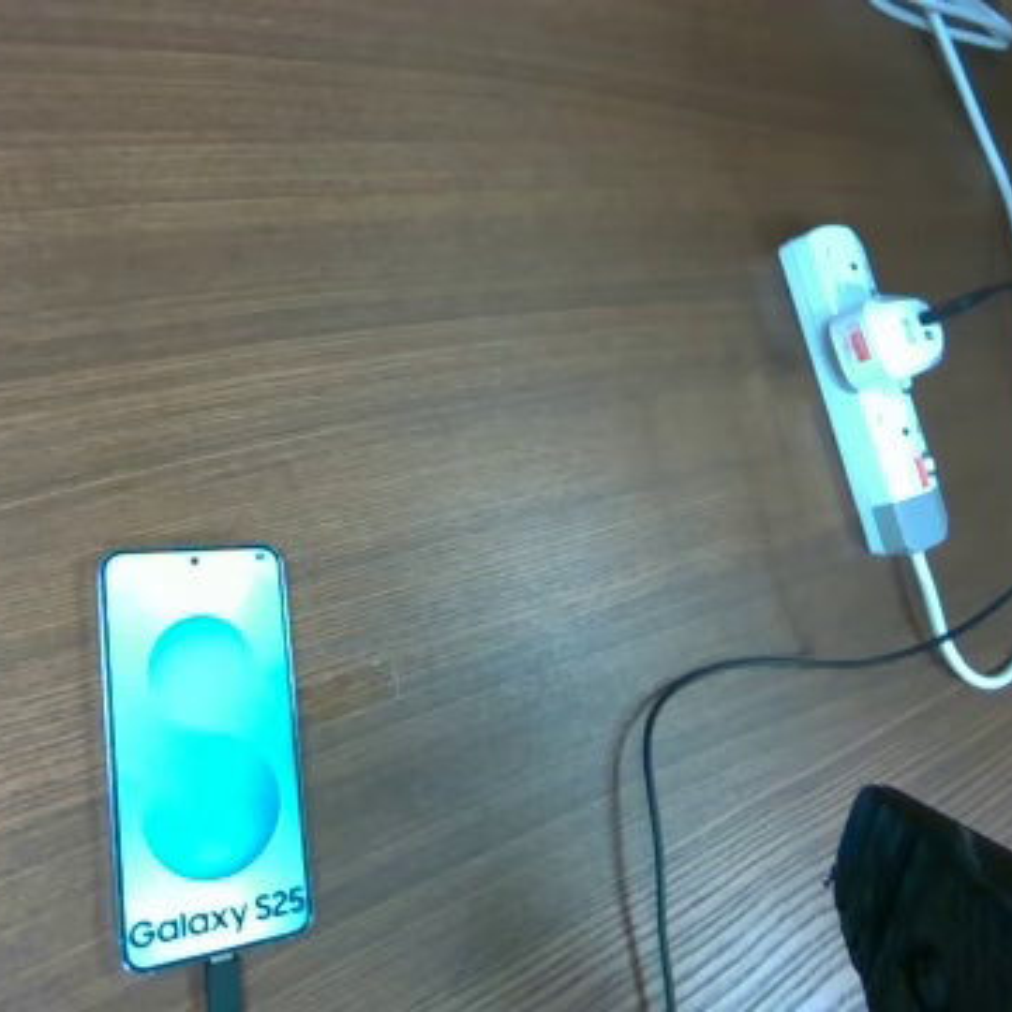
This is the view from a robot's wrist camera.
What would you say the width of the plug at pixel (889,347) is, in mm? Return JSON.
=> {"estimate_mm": 62}
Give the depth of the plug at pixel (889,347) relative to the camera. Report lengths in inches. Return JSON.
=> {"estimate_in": 20}
